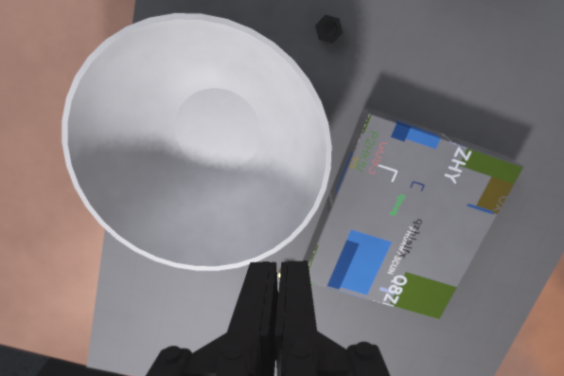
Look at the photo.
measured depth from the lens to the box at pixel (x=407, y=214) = 11.4 inches
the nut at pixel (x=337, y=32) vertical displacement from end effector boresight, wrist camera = up: 3.5 inches
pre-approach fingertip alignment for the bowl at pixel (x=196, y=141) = left: 2.7 inches; up: 0.6 inches
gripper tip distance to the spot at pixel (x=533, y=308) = 11.9 inches
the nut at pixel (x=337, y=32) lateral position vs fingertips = right: 1.2 inches
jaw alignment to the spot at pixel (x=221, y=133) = left: 2.0 inches; up: 0.8 inches
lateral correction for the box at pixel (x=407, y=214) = right
